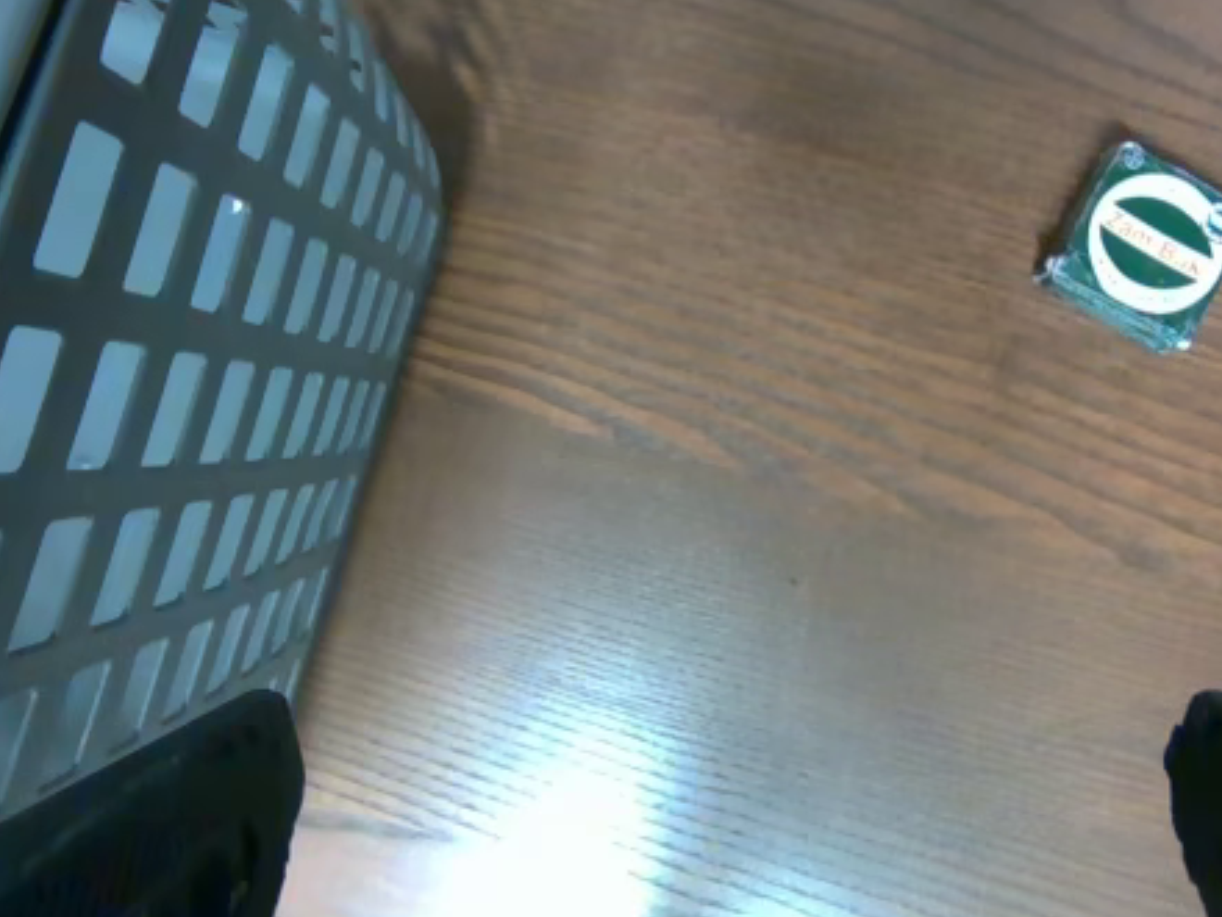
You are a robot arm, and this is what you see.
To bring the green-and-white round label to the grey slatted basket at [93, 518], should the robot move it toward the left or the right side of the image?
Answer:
left
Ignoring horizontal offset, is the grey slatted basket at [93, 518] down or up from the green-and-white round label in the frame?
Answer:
down
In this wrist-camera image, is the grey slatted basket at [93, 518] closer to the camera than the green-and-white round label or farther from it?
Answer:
closer
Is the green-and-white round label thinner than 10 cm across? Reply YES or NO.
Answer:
YES
